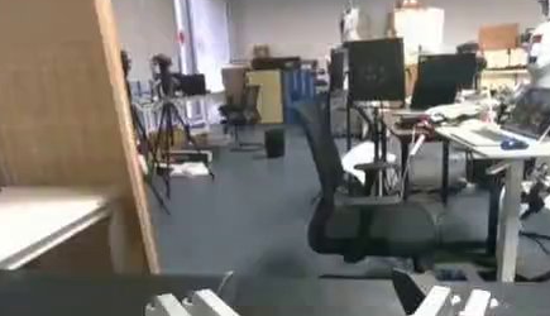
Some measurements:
Please determine how far apart the surface at (23, 143) and the surface at (527, 124) are. Reply in plain English.
Answer: The Euclidean distance from the surface at (23, 143) to the surface at (527, 124) measures 208 cm.
camera to the surface at (63, 130) distance pls
Reply in plain English.
Answer: The distance from the camera to the surface at (63, 130) is 161 cm.
What is the distance between the camera and the surface at (527, 124)? Reply in plain English.
Answer: From the viewpoint of this photo, the surface at (527, 124) is 176 cm away.
What depth would a depth sensor at the camera report for the surface at (23, 143)? Reply in plain English.
Answer: The camera is separated from the surface at (23, 143) by 162 cm.
